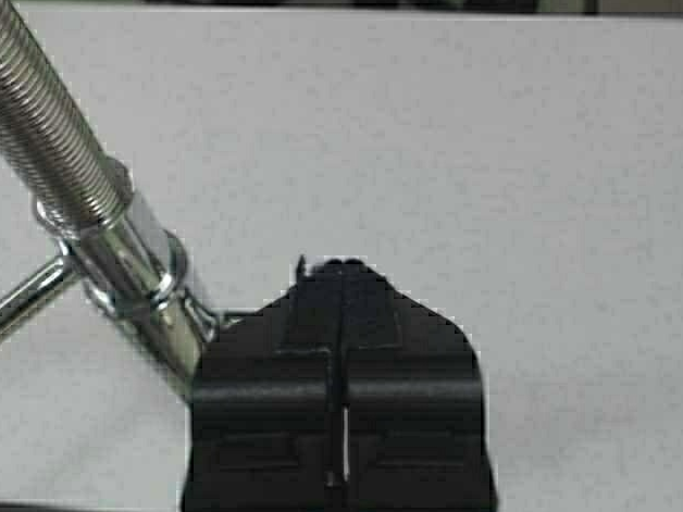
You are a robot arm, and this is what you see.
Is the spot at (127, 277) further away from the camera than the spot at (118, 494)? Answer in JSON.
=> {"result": false}
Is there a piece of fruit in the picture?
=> No, there is no fruit in view.
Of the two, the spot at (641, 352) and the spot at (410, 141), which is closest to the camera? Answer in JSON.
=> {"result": "spot at (641, 352)"}
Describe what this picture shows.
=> A black two-fingered gripper points towards a pale grey surface, with a shiny metal fitting that has a ribbed, spring-like section on the left.
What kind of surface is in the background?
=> A plain, pale grey surface
